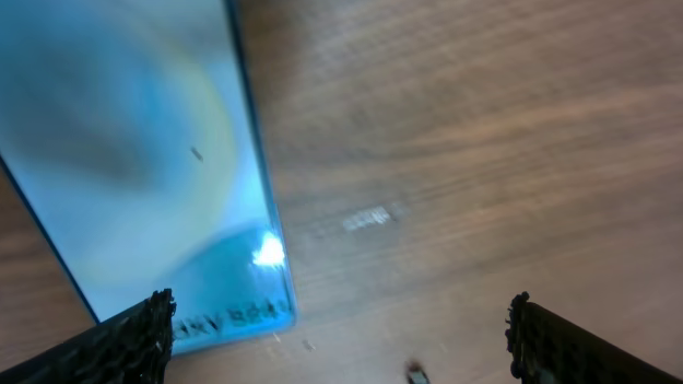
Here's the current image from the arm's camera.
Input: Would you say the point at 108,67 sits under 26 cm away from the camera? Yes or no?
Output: yes
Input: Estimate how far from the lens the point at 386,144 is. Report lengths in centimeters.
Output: Depth: 13.7 cm.
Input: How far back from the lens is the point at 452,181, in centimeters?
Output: The depth is 15.0 cm.
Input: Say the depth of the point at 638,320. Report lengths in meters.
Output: Looks like 0.230 m.
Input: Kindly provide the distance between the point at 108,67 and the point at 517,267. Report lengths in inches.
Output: approx 7.6 in
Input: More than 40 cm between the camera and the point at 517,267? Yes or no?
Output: no
